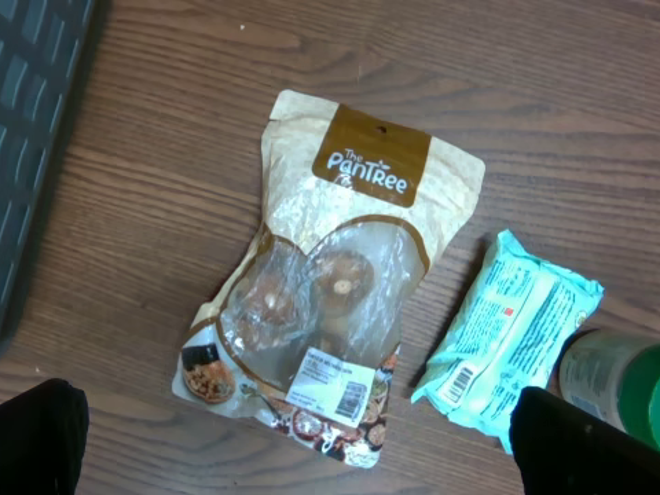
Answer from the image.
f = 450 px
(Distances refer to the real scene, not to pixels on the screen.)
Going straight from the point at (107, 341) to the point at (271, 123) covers nineteen centimetres.
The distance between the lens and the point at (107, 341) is thirty centimetres.
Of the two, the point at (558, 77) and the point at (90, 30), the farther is the point at (558, 77).
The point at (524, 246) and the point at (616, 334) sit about eight centimetres from each other.
